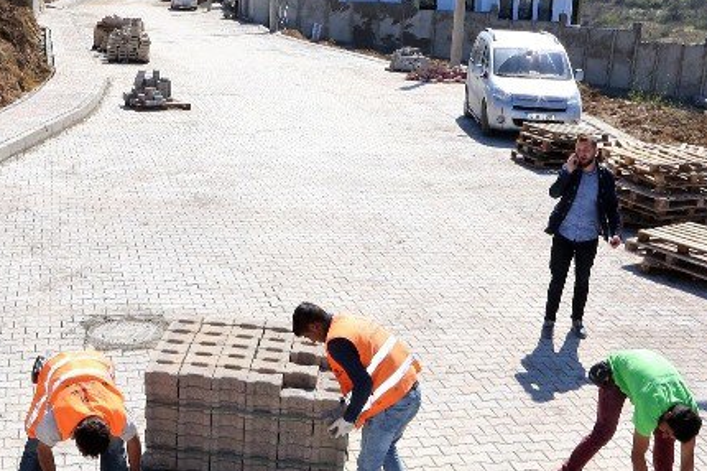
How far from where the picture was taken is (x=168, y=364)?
22.9 feet

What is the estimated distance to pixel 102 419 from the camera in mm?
5973

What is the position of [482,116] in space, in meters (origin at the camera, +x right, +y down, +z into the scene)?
(2.54, -2.35, 22.47)

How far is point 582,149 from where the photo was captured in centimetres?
1037

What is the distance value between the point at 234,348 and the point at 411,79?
25.2m

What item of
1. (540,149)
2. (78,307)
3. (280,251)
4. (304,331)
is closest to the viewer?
(304,331)

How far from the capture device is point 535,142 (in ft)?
62.3

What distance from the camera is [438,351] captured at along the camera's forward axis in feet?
33.8

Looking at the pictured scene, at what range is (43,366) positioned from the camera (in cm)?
644

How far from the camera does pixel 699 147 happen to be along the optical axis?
20.0m

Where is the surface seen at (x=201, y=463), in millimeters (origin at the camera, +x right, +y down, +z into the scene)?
(-1014, 1519, 7058)

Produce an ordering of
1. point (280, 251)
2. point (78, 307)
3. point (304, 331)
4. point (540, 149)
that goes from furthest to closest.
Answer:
point (540, 149) → point (280, 251) → point (78, 307) → point (304, 331)

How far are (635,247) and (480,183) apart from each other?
160 inches

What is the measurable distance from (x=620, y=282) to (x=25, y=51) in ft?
64.0

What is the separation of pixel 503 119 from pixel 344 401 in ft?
49.9

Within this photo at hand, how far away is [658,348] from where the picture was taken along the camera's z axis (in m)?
10.9

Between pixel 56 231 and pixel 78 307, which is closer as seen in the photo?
pixel 78 307

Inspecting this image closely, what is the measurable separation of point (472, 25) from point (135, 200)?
29295 mm

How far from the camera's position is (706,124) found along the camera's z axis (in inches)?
999

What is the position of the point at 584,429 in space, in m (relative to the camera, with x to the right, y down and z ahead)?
(1.83, 1.55, 8.77)

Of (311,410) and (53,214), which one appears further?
(53,214)

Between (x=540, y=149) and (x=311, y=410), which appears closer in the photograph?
(x=311, y=410)

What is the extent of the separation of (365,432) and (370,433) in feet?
0.22
